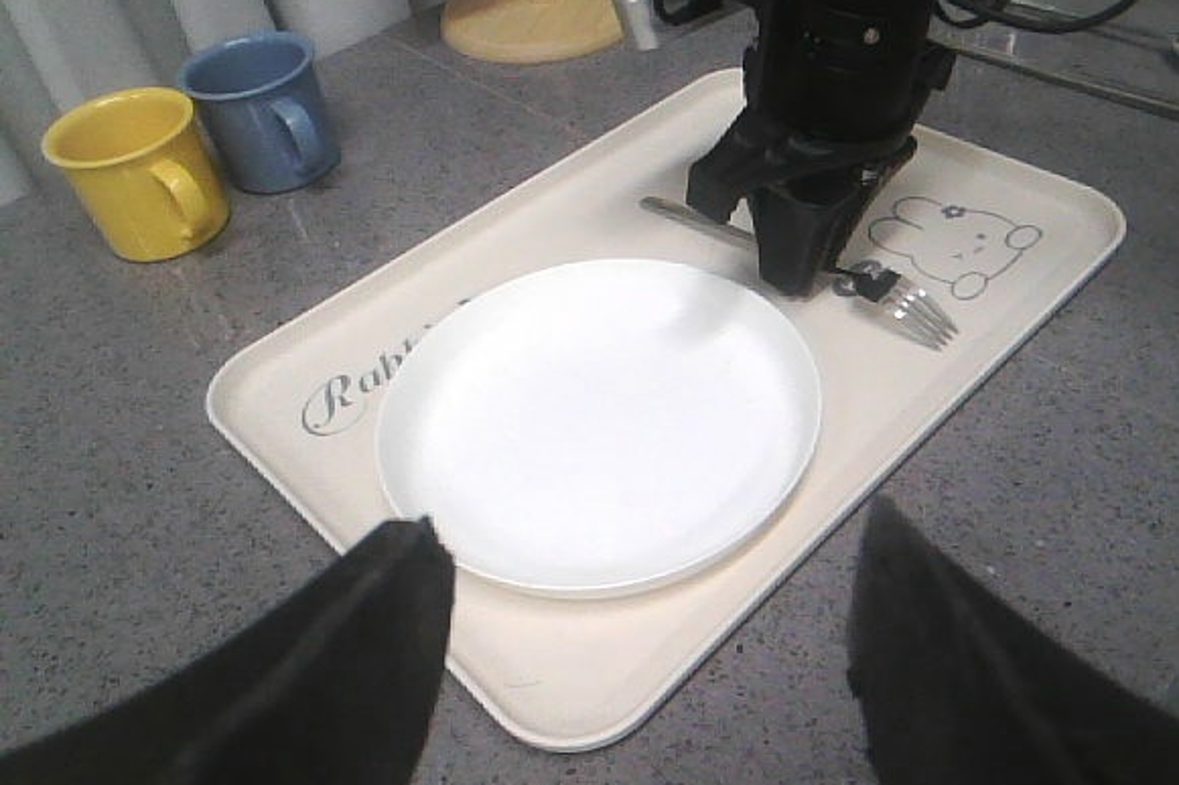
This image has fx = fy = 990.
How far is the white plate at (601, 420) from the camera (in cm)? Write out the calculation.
Real size ≈ 18.3 cm
Edge pixels: (378, 429), (816, 429)
Apparent size = 816 − 378 = 438 px
Depth = focal length × real size ÷ apparent size = 990 × 18.3 ÷ 438 = 41.4 cm
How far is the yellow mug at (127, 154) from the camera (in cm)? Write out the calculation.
Real size ≈ 9.2 cm
Edge pixels: (106, 96), (165, 258)
Apparent size = √((165 − 106)² + (258 − 96)²) = 172 px
Depth = focal length × real size ÷ apparent size = 990 × 9.2 ÷ 172 = 53.0 cm
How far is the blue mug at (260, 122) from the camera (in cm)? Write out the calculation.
Real size ≈ 9.2 cm
Edge pixels: (238, 36), (278, 192)
Apparent size = √((278 − 238)² + (192 − 36)²) = 161 px
Depth = focal length × real size ÷ apparent size = 990 × 9.2 ÷ 161 = 56.6 cm
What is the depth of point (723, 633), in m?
0.346
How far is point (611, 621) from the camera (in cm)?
35.9
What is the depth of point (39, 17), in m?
0.570
